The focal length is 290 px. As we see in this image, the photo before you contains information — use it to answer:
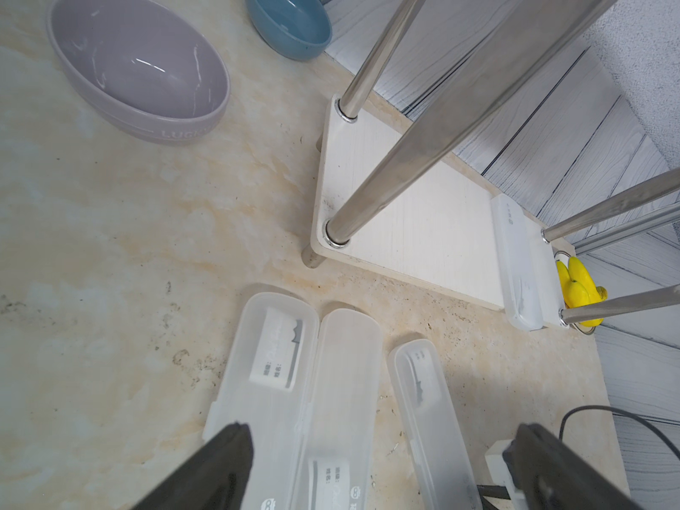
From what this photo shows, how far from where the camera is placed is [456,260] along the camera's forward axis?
0.367 meters

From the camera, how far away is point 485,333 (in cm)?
44.3

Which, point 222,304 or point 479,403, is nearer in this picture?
point 222,304

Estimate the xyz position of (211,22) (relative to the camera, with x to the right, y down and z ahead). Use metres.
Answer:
(-0.151, -0.262, 0.382)

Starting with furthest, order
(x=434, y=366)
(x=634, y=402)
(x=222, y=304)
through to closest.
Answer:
(x=634, y=402), (x=434, y=366), (x=222, y=304)

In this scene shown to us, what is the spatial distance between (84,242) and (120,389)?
109 mm

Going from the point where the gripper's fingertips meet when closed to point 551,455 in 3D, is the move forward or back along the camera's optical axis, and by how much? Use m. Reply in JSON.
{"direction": "back", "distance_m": 0.028}

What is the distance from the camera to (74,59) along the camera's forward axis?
25.4 centimetres

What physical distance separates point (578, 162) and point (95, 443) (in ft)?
2.839

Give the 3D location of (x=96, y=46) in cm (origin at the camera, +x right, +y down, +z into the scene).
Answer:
(-19.5, -15.8, 27.0)

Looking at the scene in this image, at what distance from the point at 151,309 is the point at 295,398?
0.141 m

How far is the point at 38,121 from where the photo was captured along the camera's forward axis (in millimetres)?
262

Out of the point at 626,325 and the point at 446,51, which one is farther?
the point at 626,325

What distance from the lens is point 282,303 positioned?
29.0cm

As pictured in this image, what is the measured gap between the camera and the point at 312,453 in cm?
26.3

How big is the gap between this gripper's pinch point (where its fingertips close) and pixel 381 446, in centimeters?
24.8

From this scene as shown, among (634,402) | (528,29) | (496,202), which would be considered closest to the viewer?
(528,29)

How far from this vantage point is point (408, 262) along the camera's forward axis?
32.0cm

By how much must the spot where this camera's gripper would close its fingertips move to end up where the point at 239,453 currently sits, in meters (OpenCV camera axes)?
(-0.043, 0.002, -0.002)

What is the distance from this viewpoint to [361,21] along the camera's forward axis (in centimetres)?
45.4

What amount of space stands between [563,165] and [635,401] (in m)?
0.551

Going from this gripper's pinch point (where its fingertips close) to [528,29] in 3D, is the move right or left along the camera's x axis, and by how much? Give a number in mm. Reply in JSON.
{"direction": "right", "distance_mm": 72}

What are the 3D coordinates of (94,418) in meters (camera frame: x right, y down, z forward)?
(-0.166, 0.106, 0.213)

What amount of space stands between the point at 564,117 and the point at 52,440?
2.601 feet

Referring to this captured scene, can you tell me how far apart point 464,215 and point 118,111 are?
0.394 meters

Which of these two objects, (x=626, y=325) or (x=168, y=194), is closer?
(x=168, y=194)

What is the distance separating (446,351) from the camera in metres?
0.387
